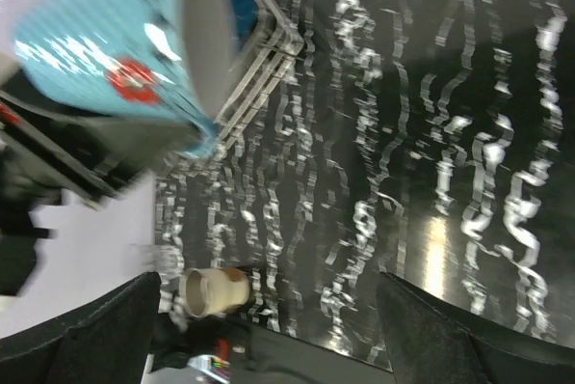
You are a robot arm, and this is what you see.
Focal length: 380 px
Am I, at my fingertips, closer than 900mm to the beige cup at (210, 291)? (Y/N)
Y
Test item: indicate whether the light blue cup at (126, 57) is located left or right of the gripper.
Left
how far is the light blue cup at (126, 57) in front of gripper along the direction its pointing
99mm
